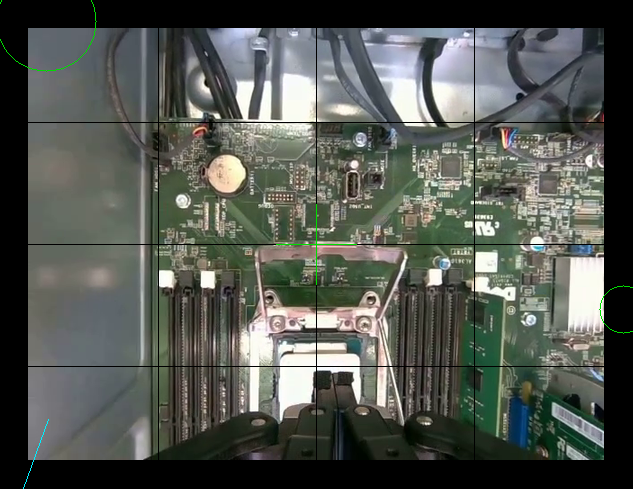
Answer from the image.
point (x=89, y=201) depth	0.135 m
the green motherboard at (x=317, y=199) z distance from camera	0.195 m
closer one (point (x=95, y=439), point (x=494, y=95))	point (x=95, y=439)
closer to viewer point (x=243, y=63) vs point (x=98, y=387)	point (x=98, y=387)
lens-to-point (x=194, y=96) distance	0.204 m
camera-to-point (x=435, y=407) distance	0.199 m
